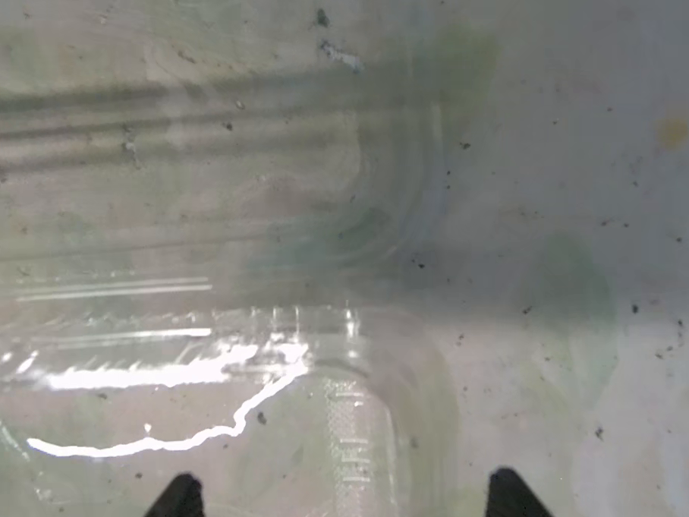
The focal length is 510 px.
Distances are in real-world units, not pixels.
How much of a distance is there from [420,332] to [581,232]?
49 millimetres

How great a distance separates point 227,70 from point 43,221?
6.6cm

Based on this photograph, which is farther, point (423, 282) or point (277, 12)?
point (423, 282)

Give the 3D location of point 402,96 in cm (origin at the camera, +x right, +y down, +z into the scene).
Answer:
(1.5, -3.9, 12.7)

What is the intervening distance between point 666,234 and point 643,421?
52mm

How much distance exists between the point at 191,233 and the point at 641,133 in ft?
0.393

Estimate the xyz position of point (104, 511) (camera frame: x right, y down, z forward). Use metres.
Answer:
(-0.077, 0.074, 0.170)

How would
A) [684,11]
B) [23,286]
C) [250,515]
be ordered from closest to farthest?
[684,11] < [23,286] < [250,515]

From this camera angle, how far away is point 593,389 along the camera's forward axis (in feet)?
0.495

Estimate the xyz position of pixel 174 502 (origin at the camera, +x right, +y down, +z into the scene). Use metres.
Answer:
(-0.029, 0.038, 0.090)

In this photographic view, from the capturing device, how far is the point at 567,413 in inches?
6.05

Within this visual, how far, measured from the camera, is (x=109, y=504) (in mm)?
169

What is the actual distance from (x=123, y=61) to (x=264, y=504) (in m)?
0.128

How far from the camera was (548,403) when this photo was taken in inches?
6.02

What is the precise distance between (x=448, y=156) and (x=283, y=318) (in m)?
0.062

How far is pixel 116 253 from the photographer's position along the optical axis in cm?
14.3

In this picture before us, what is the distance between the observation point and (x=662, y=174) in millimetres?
132

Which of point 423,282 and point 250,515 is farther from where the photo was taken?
point 250,515

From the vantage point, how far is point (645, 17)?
0.120m

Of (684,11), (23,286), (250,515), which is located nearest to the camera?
(684,11)

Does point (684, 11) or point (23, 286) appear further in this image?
point (23, 286)

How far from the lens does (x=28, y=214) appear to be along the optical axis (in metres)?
0.140

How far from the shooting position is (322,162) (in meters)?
0.133
